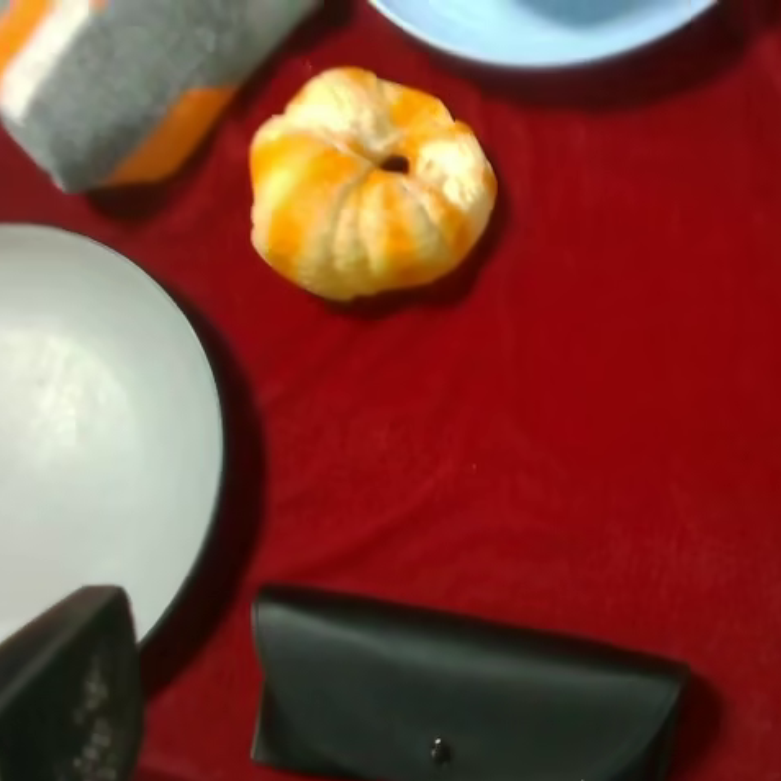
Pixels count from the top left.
[request] I'm curious how wide the orange pumpkin-shaped bun at (375, 182) is.
(A) 17.1 cm
(B) 10.5 cm
[reply] (B) 10.5 cm
[request] Please tell me the depth of the orange pumpkin-shaped bun at (375, 182) as seen from the camera.
(A) 29.7 cm
(B) 42.6 cm
[reply] (B) 42.6 cm
[request] I'd like the distance from the camera to the grey-and-orange cloth at (113, 74).
(A) 10.6 cm
(B) 21.7 cm
(C) 5.2 cm
(D) 44.5 cm
[reply] (D) 44.5 cm
[request] How far is the red table at (695, 377) from me, looking through this camera?
(A) 69.7 cm
(B) 43.4 cm
[reply] (B) 43.4 cm
